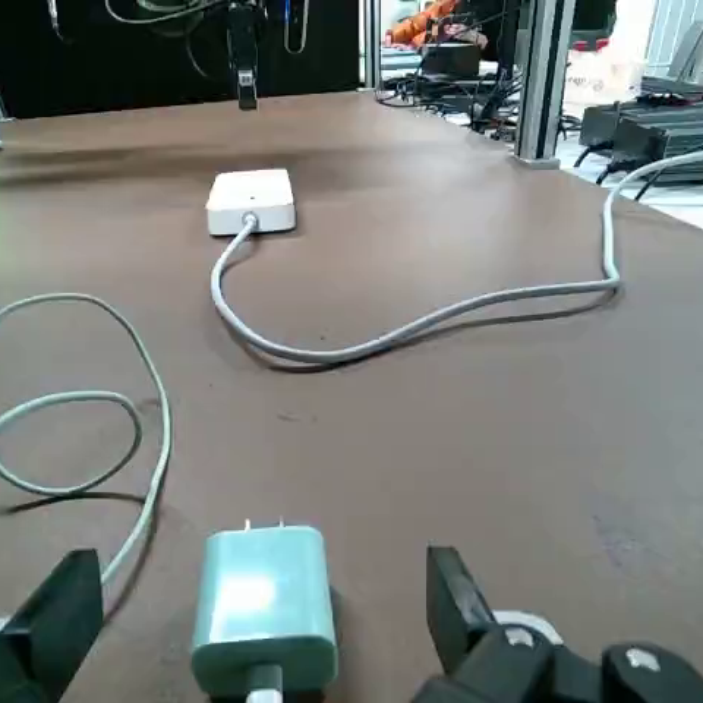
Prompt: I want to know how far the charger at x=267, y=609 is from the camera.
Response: 6.5 in

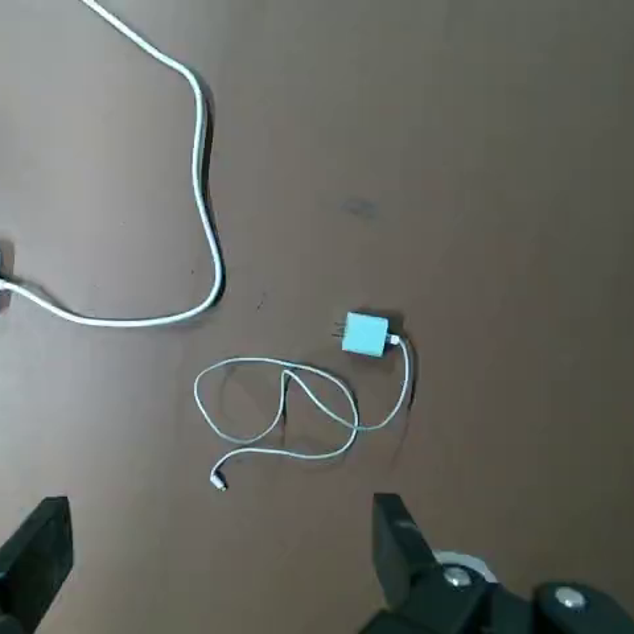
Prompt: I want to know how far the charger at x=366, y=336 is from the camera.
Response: 21.8 in

